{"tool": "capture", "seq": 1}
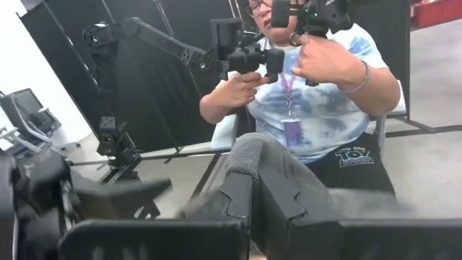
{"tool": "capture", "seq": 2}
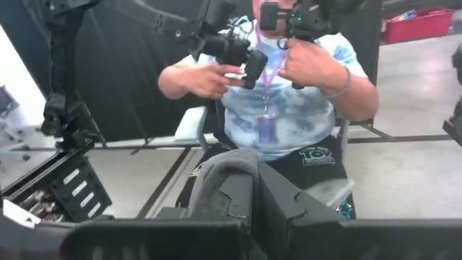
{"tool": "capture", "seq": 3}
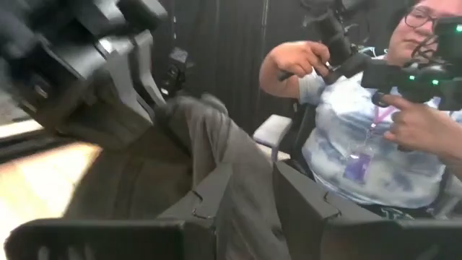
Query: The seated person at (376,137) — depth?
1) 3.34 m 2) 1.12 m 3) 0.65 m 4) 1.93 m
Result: 3
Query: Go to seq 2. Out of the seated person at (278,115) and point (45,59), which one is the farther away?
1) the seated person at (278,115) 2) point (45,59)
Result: 2
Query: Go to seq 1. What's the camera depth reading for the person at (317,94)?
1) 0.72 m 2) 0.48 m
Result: 1
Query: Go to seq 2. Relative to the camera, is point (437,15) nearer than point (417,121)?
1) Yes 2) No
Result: 2
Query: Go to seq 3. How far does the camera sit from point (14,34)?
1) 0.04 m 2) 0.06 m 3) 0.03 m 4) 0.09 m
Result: 4
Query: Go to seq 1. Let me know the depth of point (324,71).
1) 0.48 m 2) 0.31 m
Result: 1
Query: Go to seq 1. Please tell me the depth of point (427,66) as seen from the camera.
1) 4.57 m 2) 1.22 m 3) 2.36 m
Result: 3
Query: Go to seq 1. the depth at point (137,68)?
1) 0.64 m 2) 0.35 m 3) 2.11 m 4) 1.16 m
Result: 3
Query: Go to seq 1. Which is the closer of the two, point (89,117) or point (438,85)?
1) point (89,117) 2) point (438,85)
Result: 2
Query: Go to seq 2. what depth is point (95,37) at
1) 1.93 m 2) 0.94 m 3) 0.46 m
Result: 1
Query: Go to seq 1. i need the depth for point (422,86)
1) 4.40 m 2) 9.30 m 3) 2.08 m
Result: 3
